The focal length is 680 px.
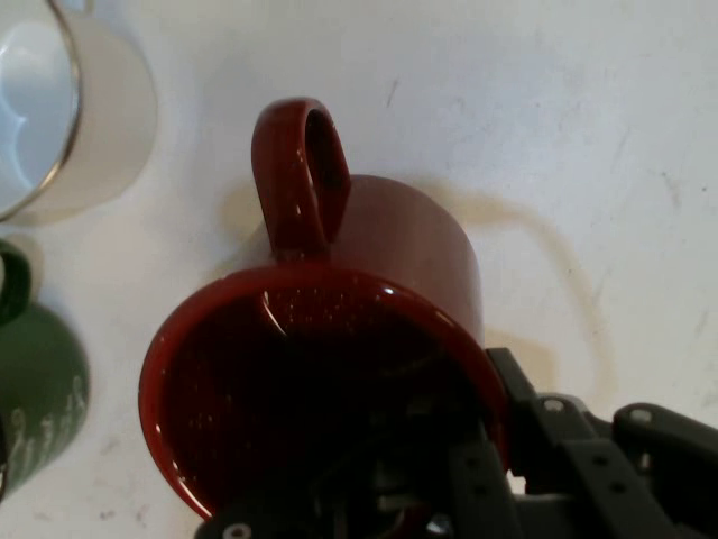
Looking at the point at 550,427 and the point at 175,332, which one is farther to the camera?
the point at 175,332

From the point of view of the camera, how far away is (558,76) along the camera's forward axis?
0.271 metres

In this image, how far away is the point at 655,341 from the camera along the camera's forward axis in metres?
0.282

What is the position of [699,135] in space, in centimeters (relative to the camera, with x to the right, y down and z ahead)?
(13.4, -5.3, 27.0)

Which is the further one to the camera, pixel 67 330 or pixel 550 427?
pixel 67 330

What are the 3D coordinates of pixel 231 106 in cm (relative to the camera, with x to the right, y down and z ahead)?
(-5.3, -6.8, 28.3)

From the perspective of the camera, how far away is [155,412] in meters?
0.165

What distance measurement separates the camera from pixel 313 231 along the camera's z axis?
5.79 inches

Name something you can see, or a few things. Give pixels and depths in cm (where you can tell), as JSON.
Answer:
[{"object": "white mug", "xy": [66, 111]}, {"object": "green mug", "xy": [35, 392], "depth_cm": 25.5}, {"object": "red mug", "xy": [336, 336], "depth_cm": 22.5}]

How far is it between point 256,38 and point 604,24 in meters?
0.138

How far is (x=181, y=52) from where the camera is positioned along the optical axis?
282 mm

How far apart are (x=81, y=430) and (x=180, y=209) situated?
0.363 ft

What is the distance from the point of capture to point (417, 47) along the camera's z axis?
274 millimetres

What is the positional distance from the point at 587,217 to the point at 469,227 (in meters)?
0.047

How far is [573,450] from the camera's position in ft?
0.379

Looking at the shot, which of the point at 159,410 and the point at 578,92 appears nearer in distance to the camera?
the point at 159,410

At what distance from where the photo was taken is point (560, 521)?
10.5 cm

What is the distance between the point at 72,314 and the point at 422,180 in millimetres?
163
